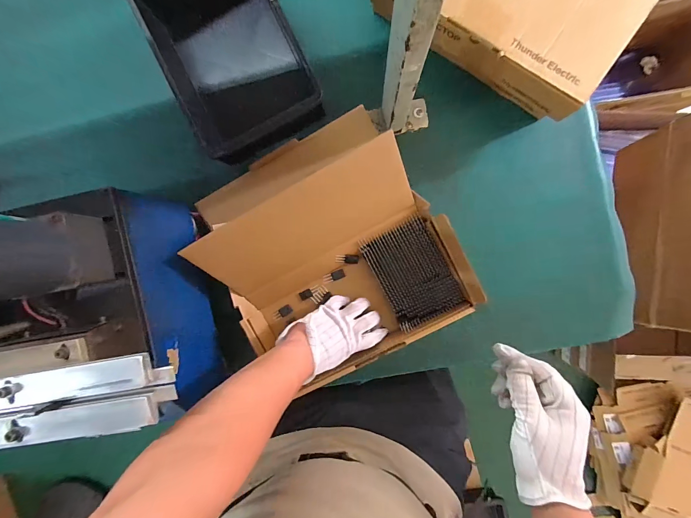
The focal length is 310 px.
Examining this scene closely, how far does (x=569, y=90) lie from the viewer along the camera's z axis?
0.40 meters

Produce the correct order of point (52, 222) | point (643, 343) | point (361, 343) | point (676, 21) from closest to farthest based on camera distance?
1. point (52, 222)
2. point (361, 343)
3. point (676, 21)
4. point (643, 343)

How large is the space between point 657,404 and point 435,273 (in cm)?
123.2

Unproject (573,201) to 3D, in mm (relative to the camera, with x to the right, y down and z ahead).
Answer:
(387, -97, 523)

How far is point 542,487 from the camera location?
281 mm

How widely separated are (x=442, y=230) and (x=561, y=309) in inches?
10.94

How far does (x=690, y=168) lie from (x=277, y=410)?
948 mm

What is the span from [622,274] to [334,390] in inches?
20.54

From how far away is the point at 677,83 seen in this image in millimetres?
1051

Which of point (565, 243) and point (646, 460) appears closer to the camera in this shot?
point (565, 243)

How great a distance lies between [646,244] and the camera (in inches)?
29.13

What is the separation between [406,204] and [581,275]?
0.33 metres

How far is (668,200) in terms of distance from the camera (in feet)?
2.27

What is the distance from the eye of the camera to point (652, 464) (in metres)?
1.07

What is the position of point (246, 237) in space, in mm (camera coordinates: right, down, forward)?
(-149, -33, 464)

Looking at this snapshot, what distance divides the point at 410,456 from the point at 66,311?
19.02 inches

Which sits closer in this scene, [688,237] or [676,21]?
[688,237]

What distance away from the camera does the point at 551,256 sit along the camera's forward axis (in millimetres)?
555

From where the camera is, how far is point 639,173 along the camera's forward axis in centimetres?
77.2

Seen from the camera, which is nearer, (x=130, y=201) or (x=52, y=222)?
(x=52, y=222)

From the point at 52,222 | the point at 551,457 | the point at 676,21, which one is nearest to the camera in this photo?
the point at 551,457

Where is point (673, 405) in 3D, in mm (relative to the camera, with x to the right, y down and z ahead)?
(1147, 512, 1075)

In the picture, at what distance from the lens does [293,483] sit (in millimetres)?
320
